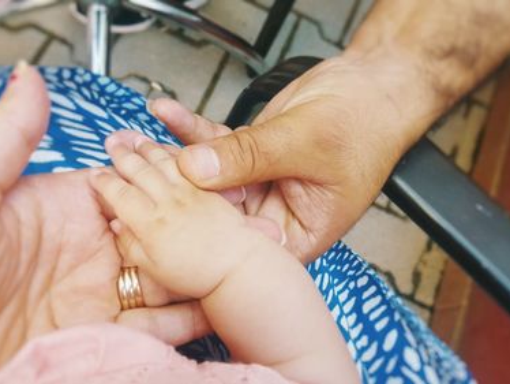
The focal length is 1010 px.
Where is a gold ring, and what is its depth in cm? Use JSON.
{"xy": [130, 289], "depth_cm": 46.5}
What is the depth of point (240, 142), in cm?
45.3
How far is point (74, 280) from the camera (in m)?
0.45
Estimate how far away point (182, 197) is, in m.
0.44
